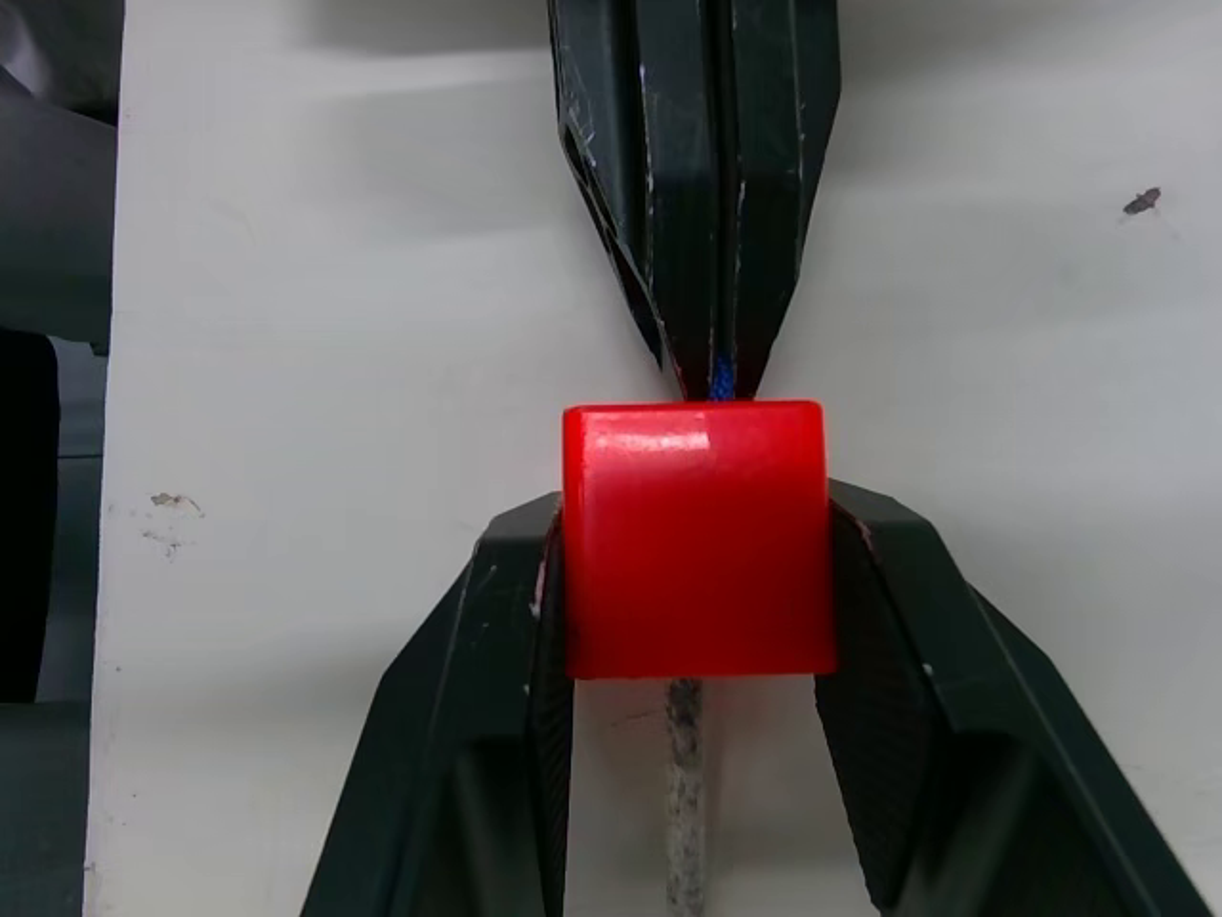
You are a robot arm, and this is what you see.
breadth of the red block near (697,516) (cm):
2.8
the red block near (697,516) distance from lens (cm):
8.0
